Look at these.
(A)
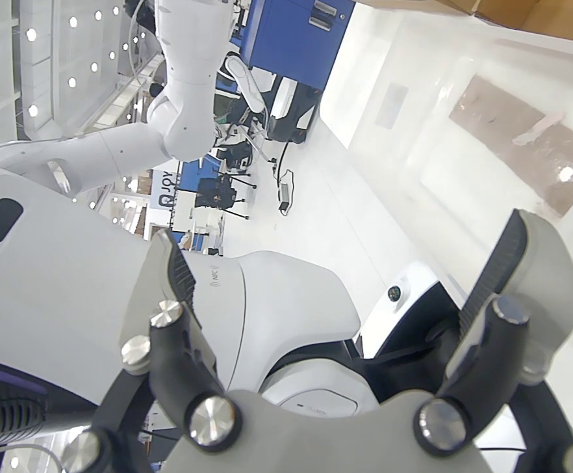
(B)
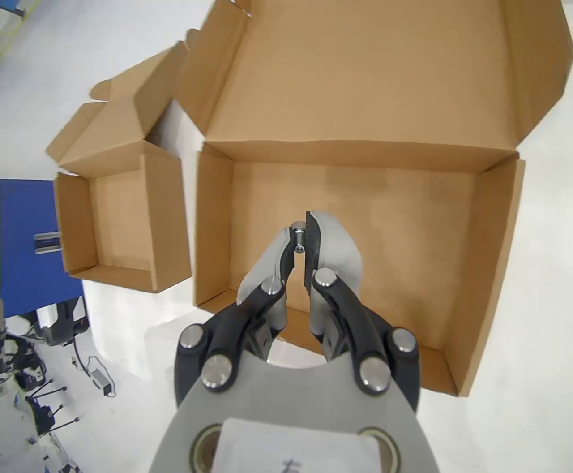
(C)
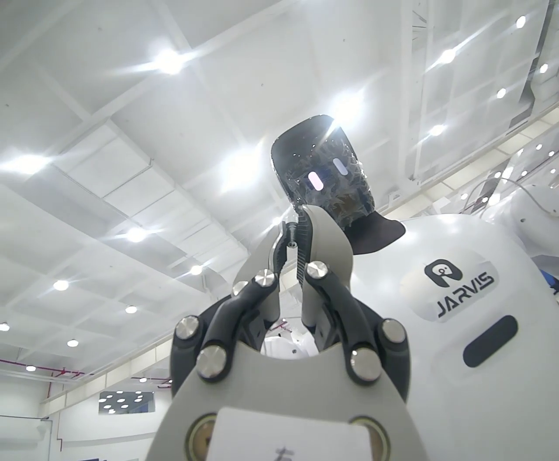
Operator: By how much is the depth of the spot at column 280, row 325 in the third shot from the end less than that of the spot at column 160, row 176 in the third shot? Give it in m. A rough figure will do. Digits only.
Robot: 2.82
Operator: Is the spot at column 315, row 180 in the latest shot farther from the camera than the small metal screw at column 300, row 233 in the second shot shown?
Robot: Yes.
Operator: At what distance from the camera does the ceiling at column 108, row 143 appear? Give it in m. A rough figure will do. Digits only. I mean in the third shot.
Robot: 2.82
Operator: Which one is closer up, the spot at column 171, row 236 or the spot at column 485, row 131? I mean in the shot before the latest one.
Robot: spot at column 485, row 131
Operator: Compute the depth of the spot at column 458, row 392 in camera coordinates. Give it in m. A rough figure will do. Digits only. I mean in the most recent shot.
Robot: 0.19
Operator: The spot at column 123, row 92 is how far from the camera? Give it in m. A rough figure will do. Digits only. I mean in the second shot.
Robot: 0.46
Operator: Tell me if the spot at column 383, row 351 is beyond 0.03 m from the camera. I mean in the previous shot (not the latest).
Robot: Yes.
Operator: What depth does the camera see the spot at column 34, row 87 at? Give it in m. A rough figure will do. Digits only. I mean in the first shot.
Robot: 4.64
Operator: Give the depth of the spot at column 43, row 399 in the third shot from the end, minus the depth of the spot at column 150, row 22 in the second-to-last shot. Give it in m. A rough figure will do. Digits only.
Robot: -0.19
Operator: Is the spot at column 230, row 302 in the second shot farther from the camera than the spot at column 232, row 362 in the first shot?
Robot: No.
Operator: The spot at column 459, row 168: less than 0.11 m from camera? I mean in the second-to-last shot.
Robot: No.
